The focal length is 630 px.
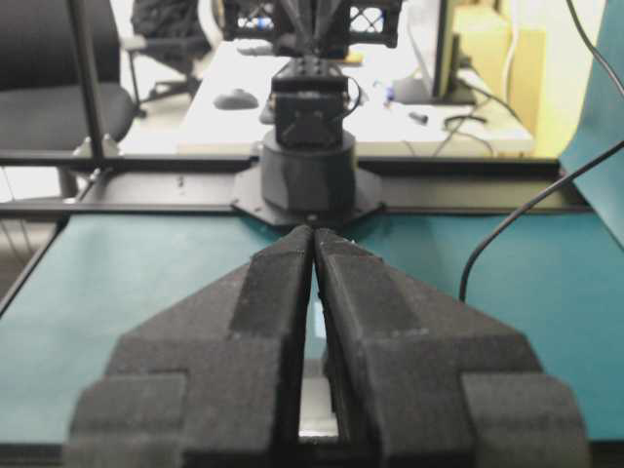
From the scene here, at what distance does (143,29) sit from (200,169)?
2714mm

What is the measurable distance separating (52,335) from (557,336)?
0.457 metres

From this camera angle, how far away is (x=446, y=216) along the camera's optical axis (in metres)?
0.761

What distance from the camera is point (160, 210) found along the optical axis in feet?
2.512

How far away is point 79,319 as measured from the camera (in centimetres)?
58.4

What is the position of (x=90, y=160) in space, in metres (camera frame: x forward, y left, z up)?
(0.887, 0.306, 0.116)

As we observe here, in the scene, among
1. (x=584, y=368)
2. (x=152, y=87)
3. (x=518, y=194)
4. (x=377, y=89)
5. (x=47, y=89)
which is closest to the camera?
(x=584, y=368)

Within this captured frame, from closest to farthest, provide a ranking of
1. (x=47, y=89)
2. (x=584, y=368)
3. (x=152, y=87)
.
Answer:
(x=584, y=368), (x=47, y=89), (x=152, y=87)

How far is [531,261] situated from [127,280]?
17.08 inches

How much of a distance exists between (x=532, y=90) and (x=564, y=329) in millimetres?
1412

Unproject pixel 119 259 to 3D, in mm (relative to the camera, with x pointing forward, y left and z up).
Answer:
(674, 201, -18)

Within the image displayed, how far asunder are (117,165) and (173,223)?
0.195m

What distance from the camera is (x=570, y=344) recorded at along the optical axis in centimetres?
57.1

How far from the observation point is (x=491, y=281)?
2.171 ft

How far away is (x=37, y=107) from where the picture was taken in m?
2.004

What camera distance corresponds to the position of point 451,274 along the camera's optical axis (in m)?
0.652

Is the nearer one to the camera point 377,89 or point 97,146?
point 97,146

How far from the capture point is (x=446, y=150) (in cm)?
107.0

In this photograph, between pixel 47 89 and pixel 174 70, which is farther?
pixel 174 70

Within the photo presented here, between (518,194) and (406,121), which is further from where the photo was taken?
(406,121)

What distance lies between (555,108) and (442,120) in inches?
28.18

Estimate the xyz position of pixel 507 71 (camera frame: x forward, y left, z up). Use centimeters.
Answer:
(180.1, -56.8, 48.9)

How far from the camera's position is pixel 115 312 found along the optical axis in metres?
0.592
